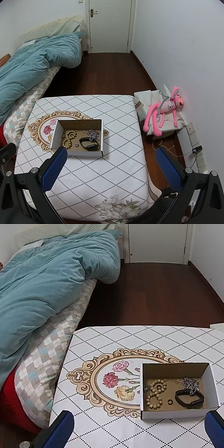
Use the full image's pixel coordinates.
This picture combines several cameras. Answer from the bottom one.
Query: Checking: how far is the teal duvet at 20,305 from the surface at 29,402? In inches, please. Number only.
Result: 12.2
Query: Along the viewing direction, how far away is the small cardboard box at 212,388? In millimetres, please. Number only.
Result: 304
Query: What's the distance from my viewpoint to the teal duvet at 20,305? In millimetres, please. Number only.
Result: 467
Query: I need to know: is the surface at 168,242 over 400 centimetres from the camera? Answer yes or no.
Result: No.
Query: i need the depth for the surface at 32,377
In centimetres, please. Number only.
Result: 43.5
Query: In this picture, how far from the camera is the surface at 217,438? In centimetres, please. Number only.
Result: 6.8
